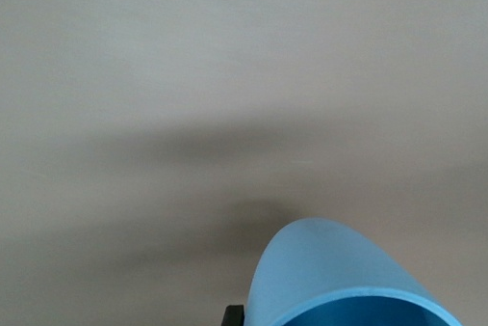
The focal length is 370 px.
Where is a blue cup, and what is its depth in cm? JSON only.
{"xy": [328, 295], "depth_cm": 11.4}
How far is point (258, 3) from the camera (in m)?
0.270
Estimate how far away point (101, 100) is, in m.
0.271
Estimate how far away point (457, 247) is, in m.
0.350
